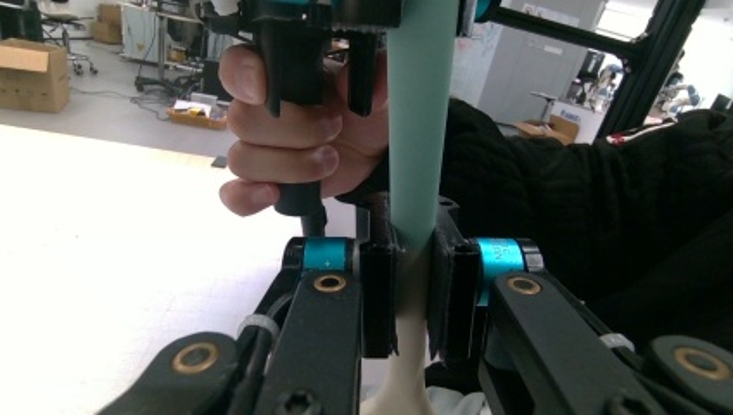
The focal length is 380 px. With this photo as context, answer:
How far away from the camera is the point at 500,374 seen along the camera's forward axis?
7.5cm

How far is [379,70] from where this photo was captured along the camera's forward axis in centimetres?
14.6

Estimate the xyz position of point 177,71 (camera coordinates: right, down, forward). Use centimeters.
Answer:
(-172.4, -123.4, 338.9)

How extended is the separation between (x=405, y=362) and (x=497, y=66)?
163.70 inches

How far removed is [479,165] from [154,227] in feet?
0.974

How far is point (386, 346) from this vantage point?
0.084 m

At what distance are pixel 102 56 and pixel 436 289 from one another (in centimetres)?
495.8

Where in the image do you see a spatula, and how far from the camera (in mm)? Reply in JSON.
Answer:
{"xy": [420, 130], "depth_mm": 75}

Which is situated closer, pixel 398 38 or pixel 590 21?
pixel 398 38

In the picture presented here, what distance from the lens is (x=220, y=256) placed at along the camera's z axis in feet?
1.096

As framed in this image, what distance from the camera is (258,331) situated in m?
0.065

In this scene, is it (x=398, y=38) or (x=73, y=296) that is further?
(x=73, y=296)

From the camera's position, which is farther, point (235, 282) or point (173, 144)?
point (173, 144)

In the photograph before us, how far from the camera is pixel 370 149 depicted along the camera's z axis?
0.210m

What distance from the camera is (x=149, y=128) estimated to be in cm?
247.9

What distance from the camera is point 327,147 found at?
17.1 cm

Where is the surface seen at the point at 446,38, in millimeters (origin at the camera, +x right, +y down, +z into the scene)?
(14, -29, 65)
